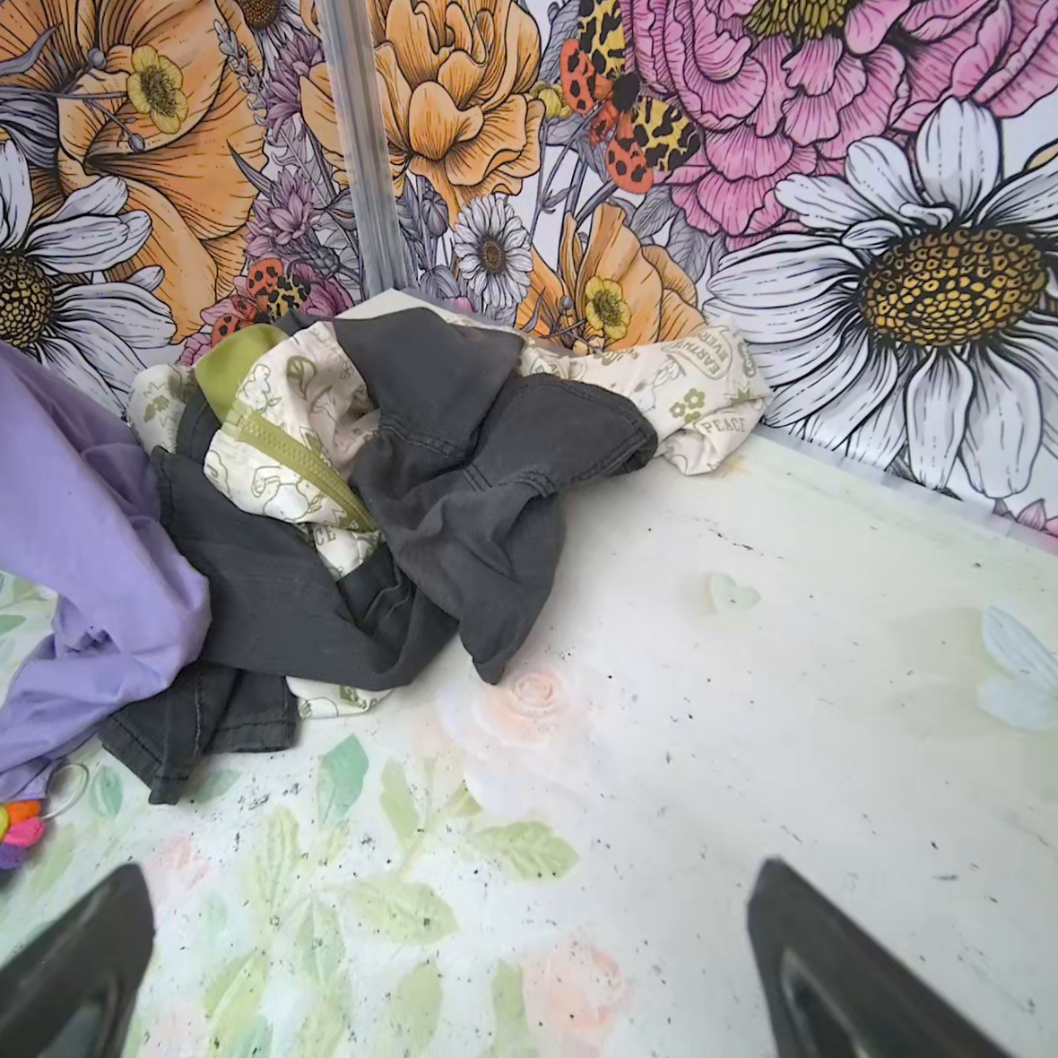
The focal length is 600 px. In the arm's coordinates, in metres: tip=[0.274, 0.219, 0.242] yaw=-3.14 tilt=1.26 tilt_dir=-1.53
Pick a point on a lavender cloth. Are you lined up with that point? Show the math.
Lavender cloth: at (26, 465)
Spot straight below the gripper: below the image
Gap right in the image ≈ -0.243 m
Gap up in the image ≈ 0.240 m
Image right, in the arm's axes = (cos(yaw), sin(yaw)) = (cos(-3.14), sin(-3.14)) = (-1.000, -0.002)
Image up, in the arm's axes = (-sin(yaw), cos(yaw)) = (0.002, -1.000)
Move = gap right * image right + gap up * image up = -0.243 * (-1.000, -0.002) + 0.240 * (0.002, -1.000) = (0.243, -0.240) m
Goal = tip + move = (0.274, 0.219) + (0.243, -0.240) = (0.517, -0.021) m
Length of the move = sqrt(0.243^2 + (-0.240)^2) = 0.342 m
Lined up (within 0.02 m)? 0.342 >= 0.02, so no
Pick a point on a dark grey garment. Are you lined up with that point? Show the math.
Dark grey garment: at (486, 439)
Spot straight below the gripper: below the image
Gap right in the image ≈ 0.016 m
Gap up in the image ≈ 0.343 m
Image right, in the arm's axes = (cos(yaw), sin(yaw)) = (cos(-3.14), sin(-3.14)) = (-1.000, -0.002)
Image up, in the arm's axes = (-sin(yaw), cos(yaw)) = (0.002, -1.000)
Move = gap right * image right + gap up * image up = 0.016 * (-1.000, -0.002) + 0.343 * (0.002, -1.000) = (-0.015, -0.343) m
Goal = tip + move = (0.274, 0.219) + (-0.015, -0.343) = (0.259, -0.124) m
Length of the move = sqrt((-0.015)^2 + (-0.343)^2) = 0.343 m
Lined up (within 0.02 m)? 0.343 >= 0.02, so no
